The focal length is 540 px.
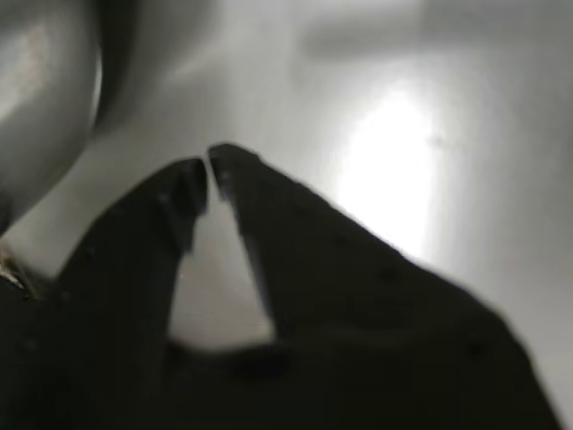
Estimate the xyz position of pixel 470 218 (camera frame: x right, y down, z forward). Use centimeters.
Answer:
(5.1, 0.1, 14.2)

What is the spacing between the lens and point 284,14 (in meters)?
0.130

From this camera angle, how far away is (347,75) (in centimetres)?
13.3

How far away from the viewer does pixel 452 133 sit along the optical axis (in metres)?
0.128

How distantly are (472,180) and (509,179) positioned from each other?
0.035ft

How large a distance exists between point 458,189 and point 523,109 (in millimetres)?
32

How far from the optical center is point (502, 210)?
134 mm

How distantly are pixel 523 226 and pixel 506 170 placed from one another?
1.8 centimetres

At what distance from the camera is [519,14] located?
9.9 centimetres

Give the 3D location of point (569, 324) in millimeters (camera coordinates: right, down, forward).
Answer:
(89, 33, 144)

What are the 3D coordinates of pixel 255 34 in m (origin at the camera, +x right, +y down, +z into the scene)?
(-0.008, -0.048, 0.138)

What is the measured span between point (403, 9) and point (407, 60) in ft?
0.044

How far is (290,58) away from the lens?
0.453ft

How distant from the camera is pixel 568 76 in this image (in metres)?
0.101

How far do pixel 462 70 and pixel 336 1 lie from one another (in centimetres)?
3.4

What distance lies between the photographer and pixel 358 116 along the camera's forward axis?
14.0cm

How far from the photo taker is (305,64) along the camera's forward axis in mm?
137

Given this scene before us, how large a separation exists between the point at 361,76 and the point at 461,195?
41mm
